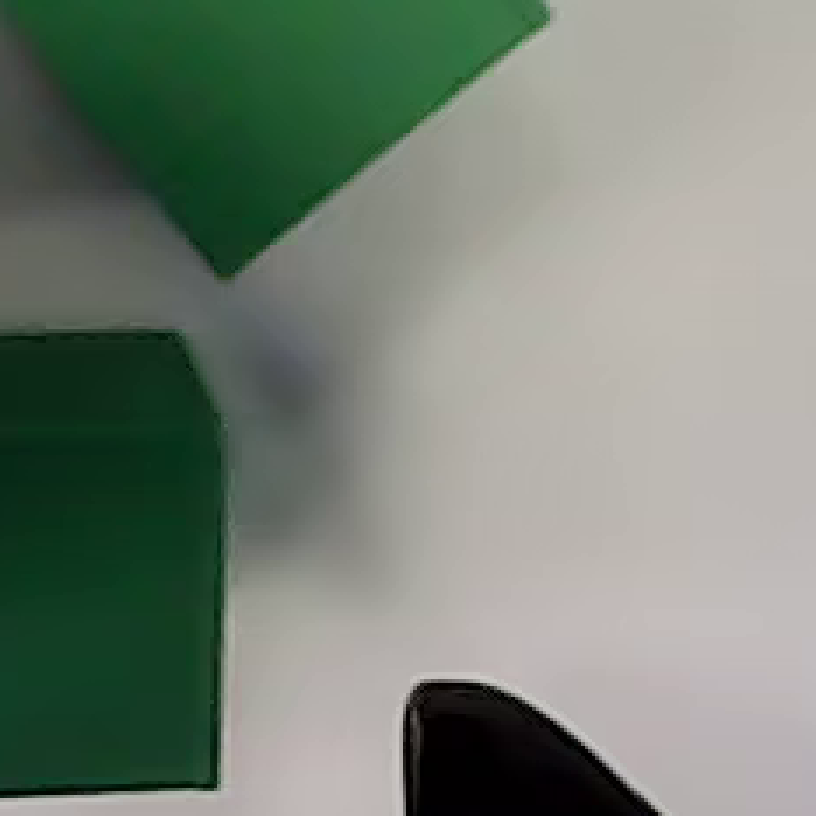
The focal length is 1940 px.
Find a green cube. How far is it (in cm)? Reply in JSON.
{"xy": [22, 481], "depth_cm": 9.8}
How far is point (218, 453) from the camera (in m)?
0.100
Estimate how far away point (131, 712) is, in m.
0.101
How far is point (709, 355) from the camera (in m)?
0.122
